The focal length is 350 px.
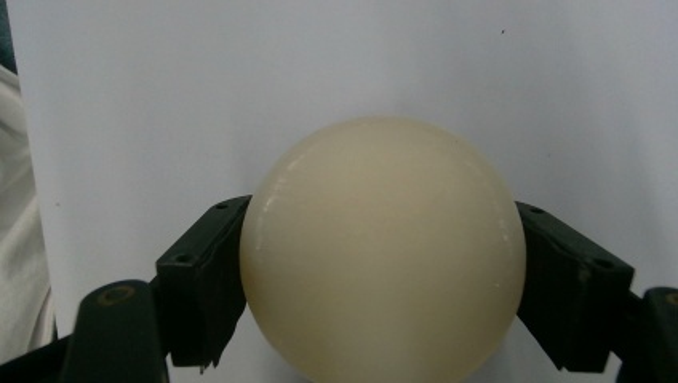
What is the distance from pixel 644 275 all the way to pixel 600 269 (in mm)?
64

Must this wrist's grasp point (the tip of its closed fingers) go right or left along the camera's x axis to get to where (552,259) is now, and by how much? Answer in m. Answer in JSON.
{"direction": "right", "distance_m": 0.035}

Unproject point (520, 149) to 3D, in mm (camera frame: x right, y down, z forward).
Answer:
(57, -14, 108)

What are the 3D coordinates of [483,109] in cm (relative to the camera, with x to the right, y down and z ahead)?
(4.6, -2.6, 10.9)

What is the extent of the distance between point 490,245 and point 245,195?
0.243 ft

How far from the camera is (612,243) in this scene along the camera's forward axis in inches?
4.12

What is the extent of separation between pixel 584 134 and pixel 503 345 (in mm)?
70

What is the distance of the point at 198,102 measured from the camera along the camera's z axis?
0.114m

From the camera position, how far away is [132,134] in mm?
114

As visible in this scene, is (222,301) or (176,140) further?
(176,140)

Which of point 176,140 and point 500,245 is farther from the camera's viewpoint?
point 176,140

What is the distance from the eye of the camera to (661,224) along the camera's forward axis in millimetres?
104

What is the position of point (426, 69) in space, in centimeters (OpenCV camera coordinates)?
(2.8, -3.9, 11.0)

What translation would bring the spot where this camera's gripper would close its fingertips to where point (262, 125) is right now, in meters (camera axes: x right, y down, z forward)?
(-0.033, -0.030, 0.000)

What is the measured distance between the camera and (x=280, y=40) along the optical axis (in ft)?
0.372

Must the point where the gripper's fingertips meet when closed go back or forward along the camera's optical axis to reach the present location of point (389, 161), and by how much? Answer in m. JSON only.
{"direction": "back", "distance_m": 0.042}

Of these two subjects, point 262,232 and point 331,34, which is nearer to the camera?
point 262,232

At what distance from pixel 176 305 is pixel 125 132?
7.6 centimetres

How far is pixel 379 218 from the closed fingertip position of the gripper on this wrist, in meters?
0.044

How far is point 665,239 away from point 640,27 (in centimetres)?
6.6

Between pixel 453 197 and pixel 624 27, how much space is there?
92 millimetres

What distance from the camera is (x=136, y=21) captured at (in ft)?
0.381

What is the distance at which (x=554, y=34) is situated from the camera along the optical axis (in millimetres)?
108

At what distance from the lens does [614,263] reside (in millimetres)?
62

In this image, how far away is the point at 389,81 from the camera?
111 millimetres
